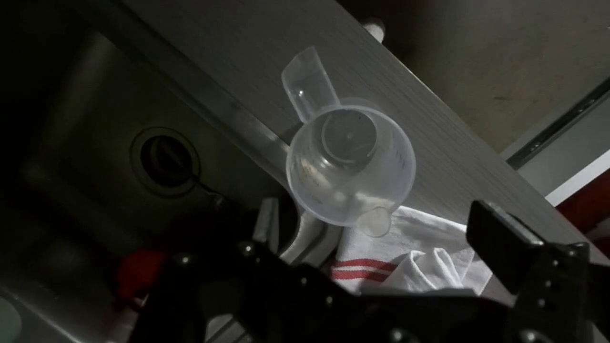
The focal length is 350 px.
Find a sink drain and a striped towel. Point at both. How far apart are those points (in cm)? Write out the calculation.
Sink drain: at (164, 156), depth ≈ 54.8 cm
Striped towel: at (422, 258), depth ≈ 31.7 cm
Offset in the image plane ≈ 34.3 cm
Depth offset = 54.8 − 31.7 = 23.1 cm
Total distance = √(offset in the image plane² + depth offset²) = √(34.3² + 23.1²) = 41.4 cm
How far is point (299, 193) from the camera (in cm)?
24.1
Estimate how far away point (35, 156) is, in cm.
56.2
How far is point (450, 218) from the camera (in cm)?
31.6
